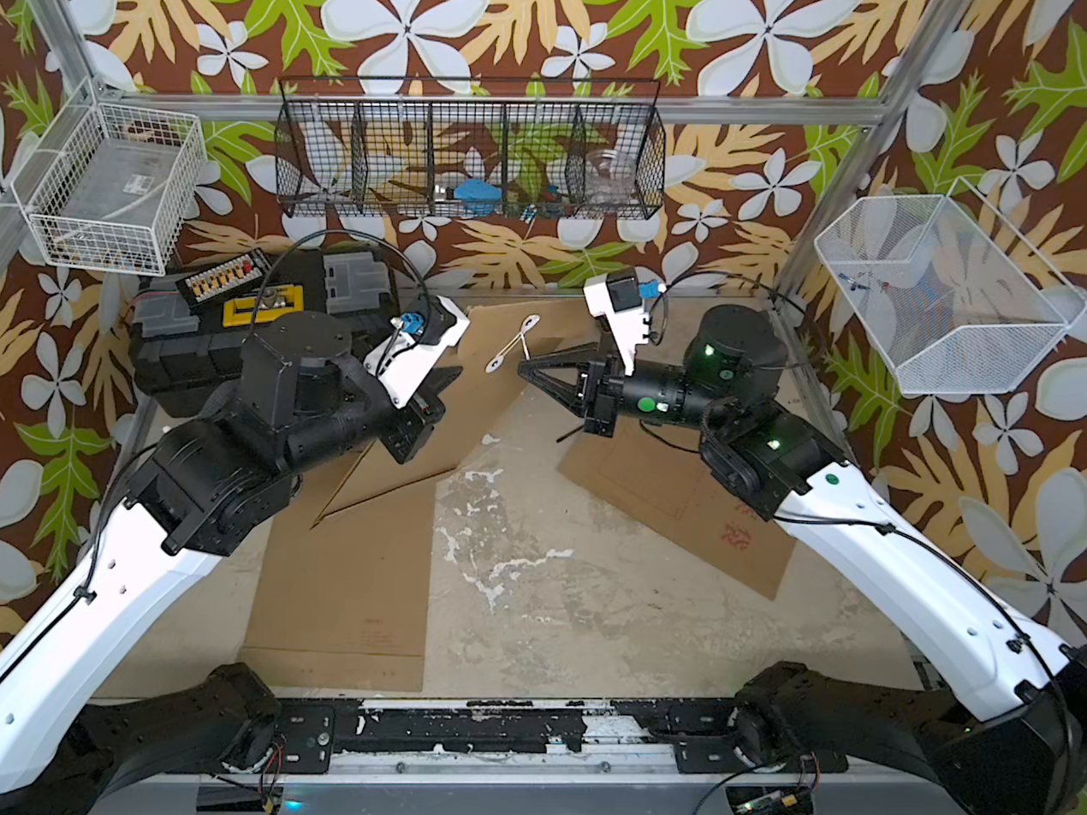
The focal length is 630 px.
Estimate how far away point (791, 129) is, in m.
1.000
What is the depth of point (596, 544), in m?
0.919
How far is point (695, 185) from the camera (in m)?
1.080
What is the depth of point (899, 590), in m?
0.445
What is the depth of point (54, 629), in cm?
38.7
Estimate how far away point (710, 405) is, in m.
0.563
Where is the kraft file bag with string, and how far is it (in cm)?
(338, 603), 86.0 cm
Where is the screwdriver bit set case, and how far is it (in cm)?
(202, 284), 96.0 cm
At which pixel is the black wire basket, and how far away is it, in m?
(461, 146), 0.983 m
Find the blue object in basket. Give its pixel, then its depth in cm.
(481, 198), 95.6 cm
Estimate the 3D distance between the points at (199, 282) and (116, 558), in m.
0.638
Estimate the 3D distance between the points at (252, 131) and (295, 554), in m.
0.653
